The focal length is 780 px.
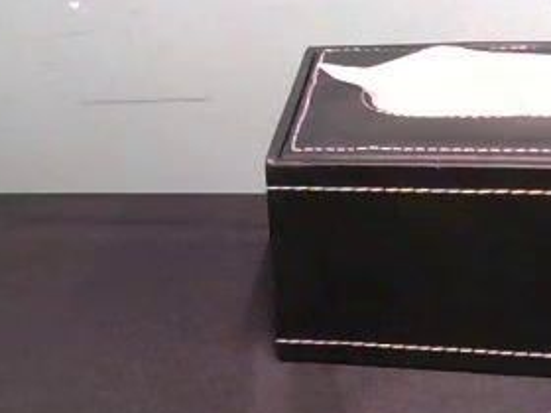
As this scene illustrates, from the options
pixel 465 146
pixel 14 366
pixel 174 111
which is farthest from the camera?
pixel 174 111

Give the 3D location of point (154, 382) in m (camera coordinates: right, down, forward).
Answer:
(-0.053, 0.076, 0.328)

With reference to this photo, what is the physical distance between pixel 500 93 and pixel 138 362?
18.9 cm

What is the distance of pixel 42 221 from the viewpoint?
45.6 centimetres

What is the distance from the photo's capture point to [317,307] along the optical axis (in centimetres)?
31.9

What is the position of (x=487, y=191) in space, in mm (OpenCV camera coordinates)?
(74, -4, 282)

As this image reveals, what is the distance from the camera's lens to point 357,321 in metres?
0.319

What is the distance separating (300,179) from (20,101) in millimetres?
538

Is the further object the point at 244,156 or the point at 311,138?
the point at 244,156

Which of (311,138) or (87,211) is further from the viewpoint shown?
(87,211)

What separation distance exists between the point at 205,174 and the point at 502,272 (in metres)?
0.498

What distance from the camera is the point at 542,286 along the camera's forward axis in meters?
0.298

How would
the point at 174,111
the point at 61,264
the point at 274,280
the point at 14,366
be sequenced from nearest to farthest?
1. the point at 274,280
2. the point at 14,366
3. the point at 61,264
4. the point at 174,111

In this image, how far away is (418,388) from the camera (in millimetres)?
317

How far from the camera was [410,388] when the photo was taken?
31.7 cm

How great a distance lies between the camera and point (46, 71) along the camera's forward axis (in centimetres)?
73.8

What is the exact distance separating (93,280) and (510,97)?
0.218m

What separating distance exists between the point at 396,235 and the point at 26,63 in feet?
1.771

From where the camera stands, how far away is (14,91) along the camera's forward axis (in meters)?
0.752

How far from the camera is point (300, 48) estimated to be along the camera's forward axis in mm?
694

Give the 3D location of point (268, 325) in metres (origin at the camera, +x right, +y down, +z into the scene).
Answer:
(-0.003, 0.056, 0.358)

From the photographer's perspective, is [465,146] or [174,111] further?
[174,111]

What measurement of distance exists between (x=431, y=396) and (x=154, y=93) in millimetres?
490
